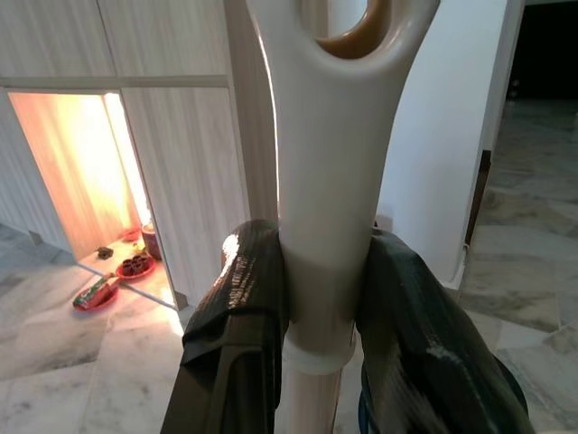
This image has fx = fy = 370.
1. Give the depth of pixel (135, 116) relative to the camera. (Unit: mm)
1001
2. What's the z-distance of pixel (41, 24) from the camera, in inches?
41.0
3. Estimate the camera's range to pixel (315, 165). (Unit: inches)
2.7
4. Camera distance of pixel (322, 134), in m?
0.066
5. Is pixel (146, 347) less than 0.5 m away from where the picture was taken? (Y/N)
N
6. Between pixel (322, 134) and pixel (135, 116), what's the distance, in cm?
106.4
